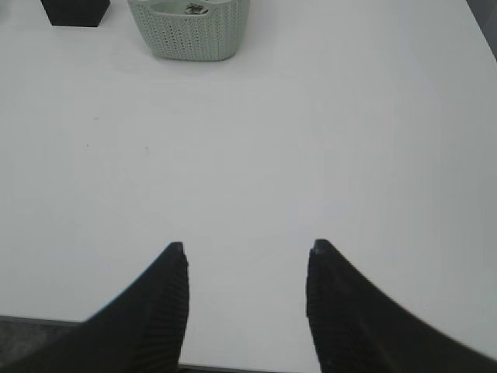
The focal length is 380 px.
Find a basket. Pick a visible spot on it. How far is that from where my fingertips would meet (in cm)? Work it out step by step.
Where the fingertips would meet: at (246, 252), depth ≈ 12.1 cm
Basket: at (191, 30), depth ≈ 47.7 cm
Ahead = object depth - fingertip depth = 47.7 - 12.1 = 35.6 cm
Right of the fingertips ≈ -7.2 cm
Down from the fingertips ≈ -20.1 cm
Straight-line distance = sqrt(ahead^2 + right^2 + down^2) = sqrt(35.6^2 + (-7.2)^2 + (-20.1)^2) = 41.5 cm
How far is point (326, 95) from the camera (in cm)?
48.5
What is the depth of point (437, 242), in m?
0.362
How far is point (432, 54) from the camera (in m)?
0.532
